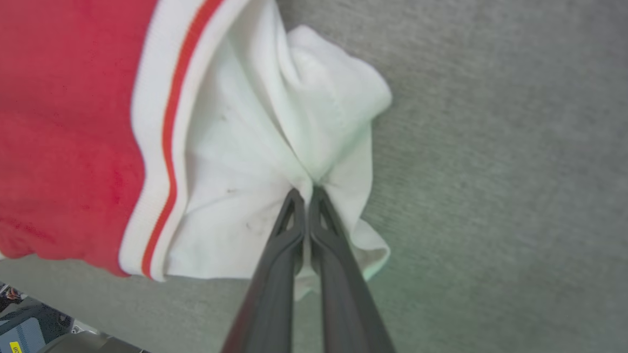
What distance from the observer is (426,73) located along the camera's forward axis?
84 mm

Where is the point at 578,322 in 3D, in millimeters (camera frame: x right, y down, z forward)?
(106, 58, 102)

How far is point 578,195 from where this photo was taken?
0.091 m

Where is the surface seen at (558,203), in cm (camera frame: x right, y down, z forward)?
(8.5, 1.0, 9.2)

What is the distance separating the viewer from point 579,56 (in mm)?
81

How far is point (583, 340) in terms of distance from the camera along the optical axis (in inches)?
4.07

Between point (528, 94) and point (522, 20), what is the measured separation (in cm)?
2.2

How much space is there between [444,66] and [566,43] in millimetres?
38

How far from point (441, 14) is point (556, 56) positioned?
0.126 ft

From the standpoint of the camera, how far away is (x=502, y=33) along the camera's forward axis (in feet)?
0.269

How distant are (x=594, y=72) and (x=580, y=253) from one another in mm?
63

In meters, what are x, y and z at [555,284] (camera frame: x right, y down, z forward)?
(0.092, 0.041, 0.099)

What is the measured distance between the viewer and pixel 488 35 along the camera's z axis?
83 millimetres

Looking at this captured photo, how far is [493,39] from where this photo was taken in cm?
8.3

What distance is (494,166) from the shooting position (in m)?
0.091

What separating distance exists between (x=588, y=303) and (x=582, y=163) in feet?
0.188

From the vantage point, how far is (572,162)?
0.290 feet

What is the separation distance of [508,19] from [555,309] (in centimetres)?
10.8
